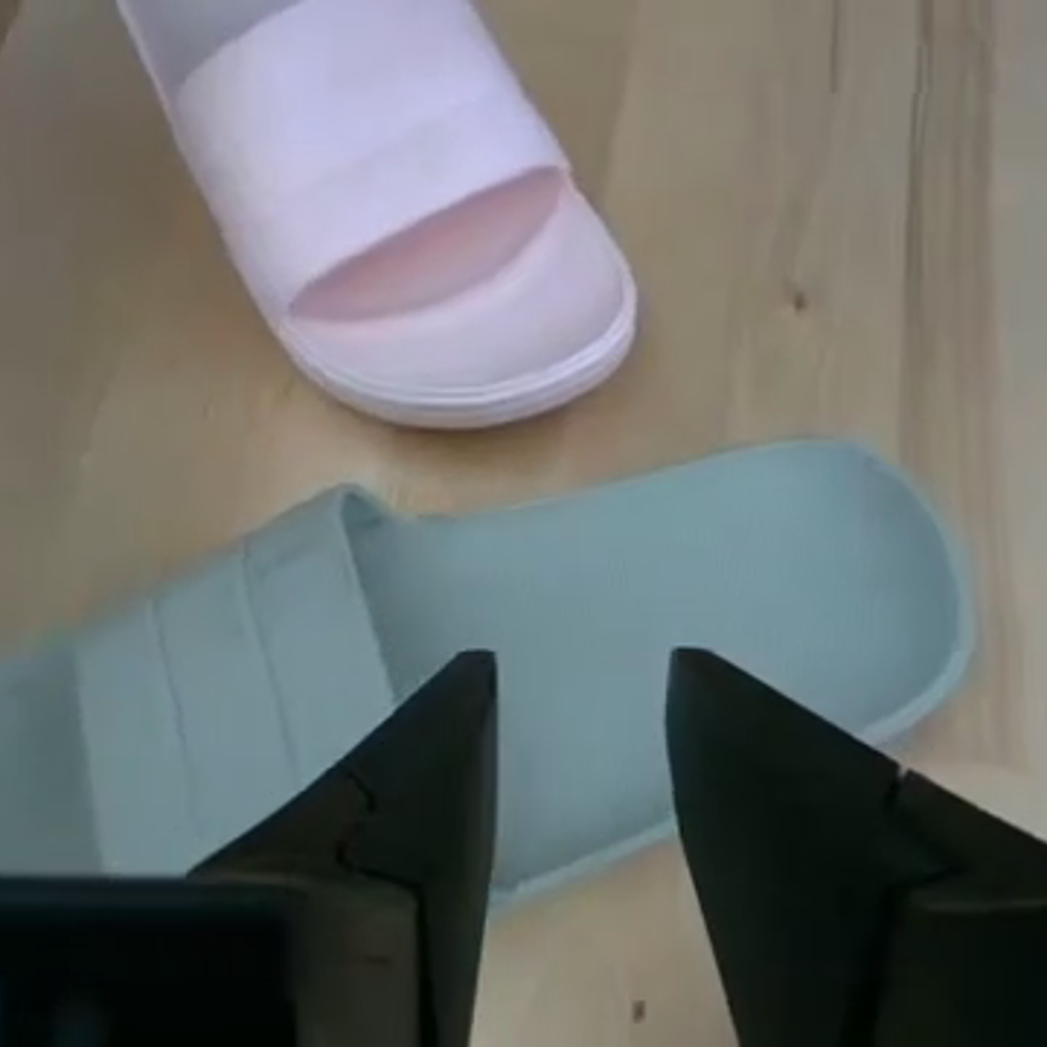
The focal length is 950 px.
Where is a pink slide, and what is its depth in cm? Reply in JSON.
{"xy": [423, 248], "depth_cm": 26.2}
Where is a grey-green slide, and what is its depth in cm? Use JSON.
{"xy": [111, 751], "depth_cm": 20.5}
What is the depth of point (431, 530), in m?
0.24
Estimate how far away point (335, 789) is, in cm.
7.1
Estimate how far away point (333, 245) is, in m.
0.25
